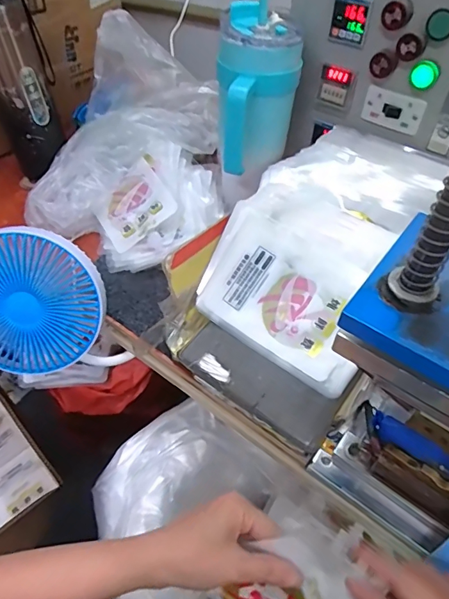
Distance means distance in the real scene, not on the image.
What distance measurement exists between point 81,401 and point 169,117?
0.52 m

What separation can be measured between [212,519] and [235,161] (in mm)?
398

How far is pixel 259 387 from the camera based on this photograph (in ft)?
1.46

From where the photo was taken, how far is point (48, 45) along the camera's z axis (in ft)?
2.33

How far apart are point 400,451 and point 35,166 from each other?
0.68 meters

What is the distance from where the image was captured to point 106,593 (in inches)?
12.03

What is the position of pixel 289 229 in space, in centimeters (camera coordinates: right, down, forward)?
(7.6, -8.2, 50.4)

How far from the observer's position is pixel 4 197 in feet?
2.38

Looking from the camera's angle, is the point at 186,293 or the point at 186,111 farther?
the point at 186,111

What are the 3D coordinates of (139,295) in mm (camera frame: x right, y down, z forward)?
(-112, -5, 565)

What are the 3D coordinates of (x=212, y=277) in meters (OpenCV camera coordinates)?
(-0.014, -0.026, 0.498)

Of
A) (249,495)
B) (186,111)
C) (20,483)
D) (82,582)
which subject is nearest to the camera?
(82,582)

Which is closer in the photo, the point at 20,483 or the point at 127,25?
the point at 127,25

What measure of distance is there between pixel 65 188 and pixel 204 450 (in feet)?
1.33

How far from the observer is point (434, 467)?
37.7 centimetres

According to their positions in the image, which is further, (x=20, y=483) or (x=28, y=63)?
(x=20, y=483)

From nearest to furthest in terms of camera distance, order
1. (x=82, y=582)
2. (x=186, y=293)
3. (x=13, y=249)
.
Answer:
1. (x=82, y=582)
2. (x=13, y=249)
3. (x=186, y=293)

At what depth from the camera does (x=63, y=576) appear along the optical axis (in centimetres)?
30.0

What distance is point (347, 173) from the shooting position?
536 millimetres

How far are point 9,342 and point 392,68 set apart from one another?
0.54m

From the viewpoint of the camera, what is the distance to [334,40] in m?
0.53

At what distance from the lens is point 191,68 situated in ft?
2.81

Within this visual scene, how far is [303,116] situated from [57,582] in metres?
0.60
